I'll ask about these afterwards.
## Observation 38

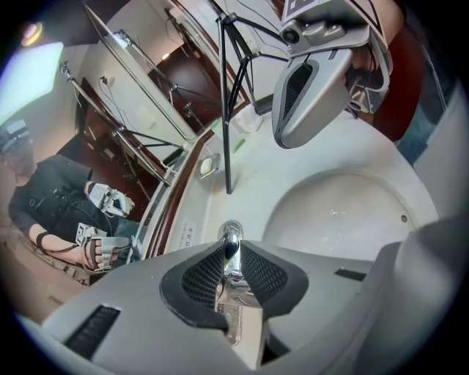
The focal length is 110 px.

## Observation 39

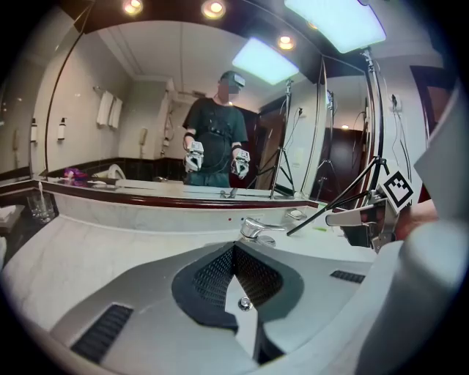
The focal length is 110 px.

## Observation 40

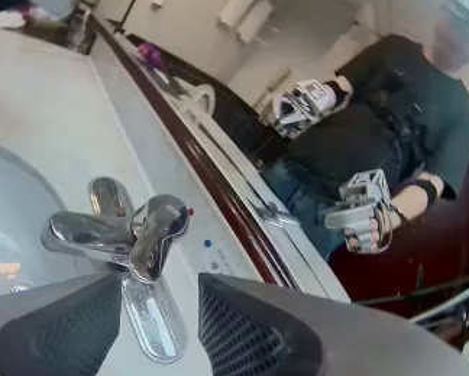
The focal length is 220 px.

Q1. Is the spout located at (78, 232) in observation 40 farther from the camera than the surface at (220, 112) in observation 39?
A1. no

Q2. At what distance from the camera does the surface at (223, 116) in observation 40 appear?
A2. 199.4 centimetres

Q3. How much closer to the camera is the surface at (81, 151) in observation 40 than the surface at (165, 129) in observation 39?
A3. 141.0 centimetres

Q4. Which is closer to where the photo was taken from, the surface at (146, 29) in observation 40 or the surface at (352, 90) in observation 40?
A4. the surface at (352, 90) in observation 40

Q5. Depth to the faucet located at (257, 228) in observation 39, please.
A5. 29.4 centimetres

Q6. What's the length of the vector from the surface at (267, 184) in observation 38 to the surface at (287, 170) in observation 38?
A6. 7.0 centimetres

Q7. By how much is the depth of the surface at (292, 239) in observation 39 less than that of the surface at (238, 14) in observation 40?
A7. 96.7 centimetres

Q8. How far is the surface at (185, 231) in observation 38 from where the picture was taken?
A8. 24.1 centimetres

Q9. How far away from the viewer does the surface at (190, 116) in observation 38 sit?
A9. 61.2 centimetres

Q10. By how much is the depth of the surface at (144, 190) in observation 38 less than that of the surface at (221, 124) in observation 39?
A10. 19.7 centimetres

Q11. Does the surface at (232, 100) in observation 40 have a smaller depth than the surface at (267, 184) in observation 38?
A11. no

